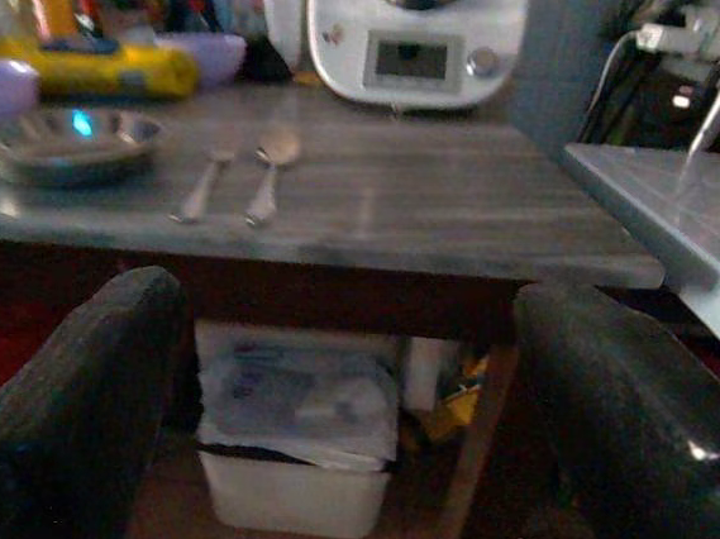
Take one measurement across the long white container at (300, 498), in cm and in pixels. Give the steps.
True span: about 29.7 cm
Edge pixels: (209, 488), (380, 507)
Apparent span = sqrt((380 - 209)^2 + (507 - 488)^2) = 172 px
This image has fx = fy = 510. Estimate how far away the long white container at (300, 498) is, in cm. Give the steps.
Depth = focal length * true span / apparent span = 510 * 29.7 / 172 = 88.1 cm
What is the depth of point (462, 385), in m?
0.860
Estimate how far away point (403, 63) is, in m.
0.674
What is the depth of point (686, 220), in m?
0.415
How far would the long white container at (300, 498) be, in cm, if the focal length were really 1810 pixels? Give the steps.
Depth = focal length * true span / apparent span = 1810 * 29.7 / 172 = 312.5 cm
